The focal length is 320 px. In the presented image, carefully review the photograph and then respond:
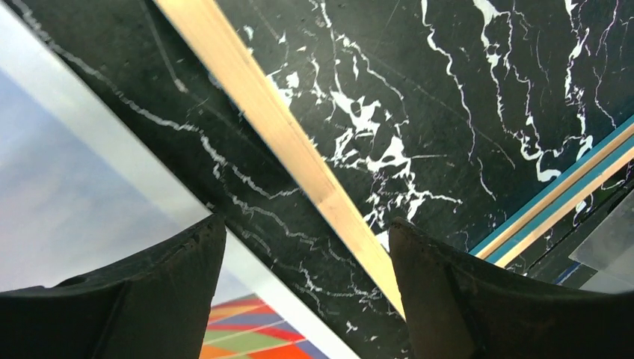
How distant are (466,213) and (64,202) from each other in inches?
10.42

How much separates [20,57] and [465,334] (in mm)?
170

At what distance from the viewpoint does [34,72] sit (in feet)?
0.395

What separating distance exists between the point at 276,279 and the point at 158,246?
0.114 m

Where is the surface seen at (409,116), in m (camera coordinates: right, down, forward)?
(0.061, -0.041, 0.200)

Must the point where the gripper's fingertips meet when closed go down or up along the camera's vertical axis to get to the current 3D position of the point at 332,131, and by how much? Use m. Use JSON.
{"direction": "up", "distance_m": 0.047}

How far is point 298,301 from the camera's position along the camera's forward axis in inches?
8.74

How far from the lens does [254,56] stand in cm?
15.2

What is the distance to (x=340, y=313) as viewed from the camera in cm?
25.3

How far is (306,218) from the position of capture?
0.202m

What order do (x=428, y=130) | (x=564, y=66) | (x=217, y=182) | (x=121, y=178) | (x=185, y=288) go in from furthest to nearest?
(x=564, y=66) > (x=428, y=130) > (x=217, y=182) > (x=121, y=178) > (x=185, y=288)

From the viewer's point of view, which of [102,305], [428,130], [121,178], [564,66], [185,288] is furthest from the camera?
[564,66]

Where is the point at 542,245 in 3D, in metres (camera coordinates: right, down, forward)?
(0.241, 0.066, 0.332)

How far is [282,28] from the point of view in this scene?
0.151 meters

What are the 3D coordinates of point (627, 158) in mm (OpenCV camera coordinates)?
(286, -22, 289)

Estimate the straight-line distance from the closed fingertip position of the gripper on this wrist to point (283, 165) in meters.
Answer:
0.043

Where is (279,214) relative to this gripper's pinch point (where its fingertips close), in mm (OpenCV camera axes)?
(-17, 1, 44)

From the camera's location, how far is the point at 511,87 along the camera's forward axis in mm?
223

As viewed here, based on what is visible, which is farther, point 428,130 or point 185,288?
point 428,130

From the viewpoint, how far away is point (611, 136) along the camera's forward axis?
0.292 meters

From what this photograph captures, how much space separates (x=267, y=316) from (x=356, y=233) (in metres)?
0.082

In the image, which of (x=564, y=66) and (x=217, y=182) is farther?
(x=564, y=66)

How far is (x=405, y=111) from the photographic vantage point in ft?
0.647

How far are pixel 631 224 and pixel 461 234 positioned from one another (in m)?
0.296

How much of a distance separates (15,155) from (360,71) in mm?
161

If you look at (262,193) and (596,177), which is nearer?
(262,193)

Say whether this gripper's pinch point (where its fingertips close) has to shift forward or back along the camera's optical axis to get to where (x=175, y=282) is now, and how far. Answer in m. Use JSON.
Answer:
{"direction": "back", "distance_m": 0.055}
